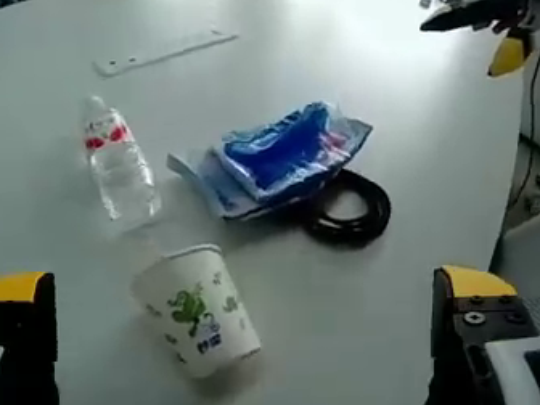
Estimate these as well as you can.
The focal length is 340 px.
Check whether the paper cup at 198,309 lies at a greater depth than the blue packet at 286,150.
Nope
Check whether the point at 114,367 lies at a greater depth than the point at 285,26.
Nope
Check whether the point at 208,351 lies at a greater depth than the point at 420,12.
Nope
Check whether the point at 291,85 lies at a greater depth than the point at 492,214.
Yep
